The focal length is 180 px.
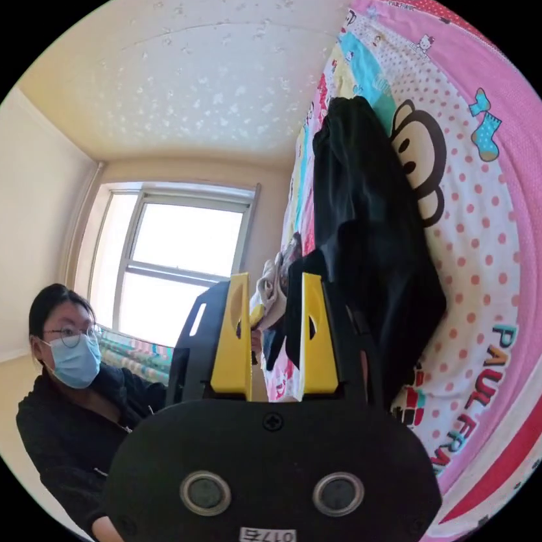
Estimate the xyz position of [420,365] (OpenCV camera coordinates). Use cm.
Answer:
(13.8, 8.4, 11.7)

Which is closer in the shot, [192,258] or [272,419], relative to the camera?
[272,419]

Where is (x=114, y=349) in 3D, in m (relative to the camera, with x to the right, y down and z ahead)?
(-1.519, 0.723, 1.247)

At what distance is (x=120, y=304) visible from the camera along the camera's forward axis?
1.498 metres

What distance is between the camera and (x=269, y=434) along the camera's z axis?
38 mm

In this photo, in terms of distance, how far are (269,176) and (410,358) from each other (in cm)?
174.6

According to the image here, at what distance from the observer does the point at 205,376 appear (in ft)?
0.197

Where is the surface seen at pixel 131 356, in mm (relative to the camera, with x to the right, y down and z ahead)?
(-1285, 755, 1242)

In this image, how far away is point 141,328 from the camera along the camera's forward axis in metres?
1.532

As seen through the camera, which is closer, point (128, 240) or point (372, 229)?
point (372, 229)

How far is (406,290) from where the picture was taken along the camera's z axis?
0.417ft

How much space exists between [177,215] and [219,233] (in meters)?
0.521

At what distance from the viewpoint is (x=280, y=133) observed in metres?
1.142

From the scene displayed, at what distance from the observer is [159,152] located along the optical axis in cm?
140.9

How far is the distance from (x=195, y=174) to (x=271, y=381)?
1.791 metres

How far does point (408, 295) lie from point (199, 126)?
65.83 inches

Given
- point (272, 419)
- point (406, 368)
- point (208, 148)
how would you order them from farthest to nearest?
point (208, 148) > point (406, 368) > point (272, 419)

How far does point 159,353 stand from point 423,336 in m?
1.740

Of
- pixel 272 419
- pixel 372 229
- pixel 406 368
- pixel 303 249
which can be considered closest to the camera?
pixel 272 419

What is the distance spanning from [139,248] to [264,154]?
156.2 cm

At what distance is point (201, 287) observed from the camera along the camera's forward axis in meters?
1.664

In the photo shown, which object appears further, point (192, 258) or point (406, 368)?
point (192, 258)

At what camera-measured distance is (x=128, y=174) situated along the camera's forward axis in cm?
147.1
